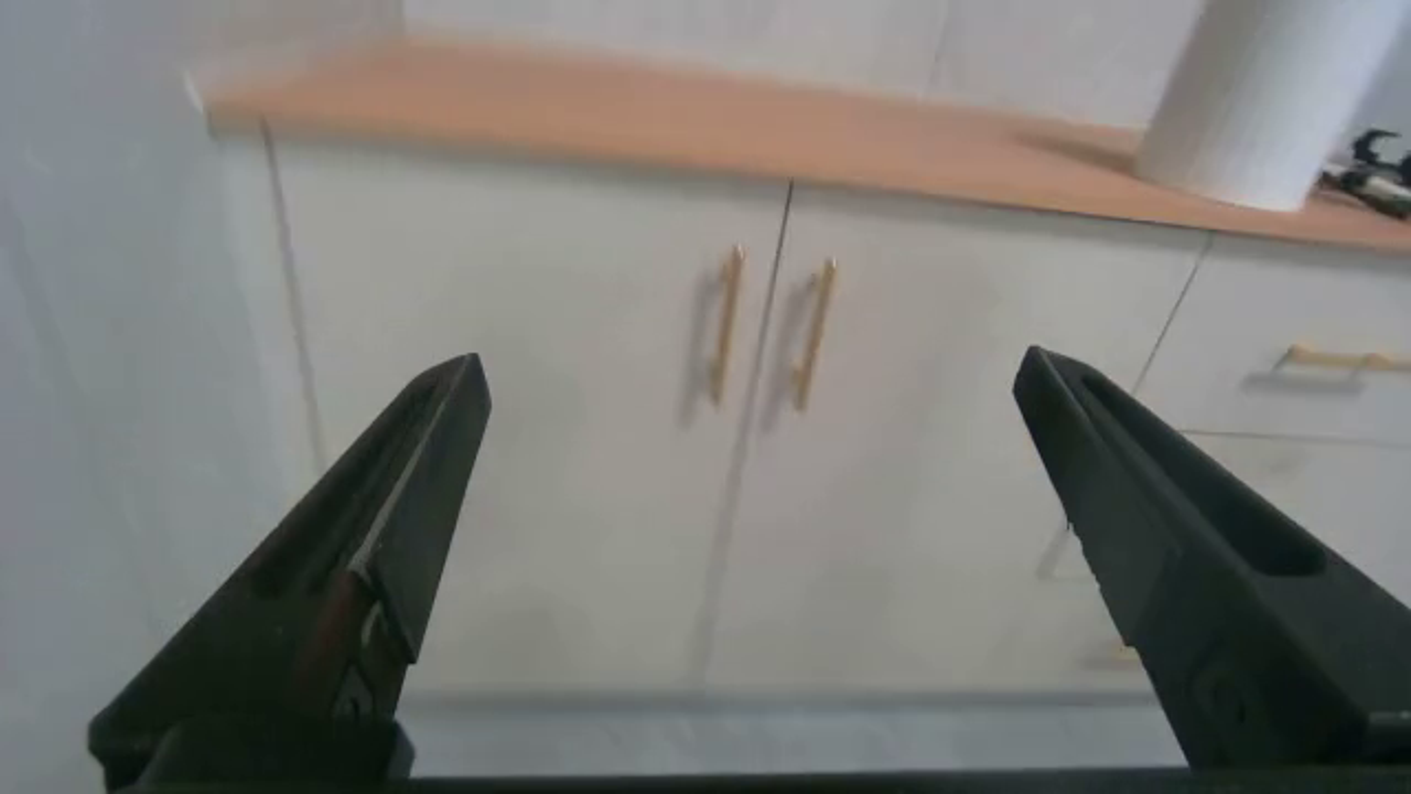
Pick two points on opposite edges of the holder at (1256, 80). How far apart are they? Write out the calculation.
Physical span ~ 15.3 cm
Opposite edges: (1186, 48), (1348, 123)
Span in pixels = sqrt((1348 - 1186)**2 + (123 - 48)**2) = 179 px
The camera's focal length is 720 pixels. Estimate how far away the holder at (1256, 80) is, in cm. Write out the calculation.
Depth = focal length * physical span / span in pixels = 720 * 15.3 / 179 = 61.5 cm
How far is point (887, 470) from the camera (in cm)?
76.7
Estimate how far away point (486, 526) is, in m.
0.733
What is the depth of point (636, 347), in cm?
65.0
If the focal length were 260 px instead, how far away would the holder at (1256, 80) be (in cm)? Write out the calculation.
Depth = focal length * physical span / span in pixels = 260 * 15.3 / 179 = 22.2 cm
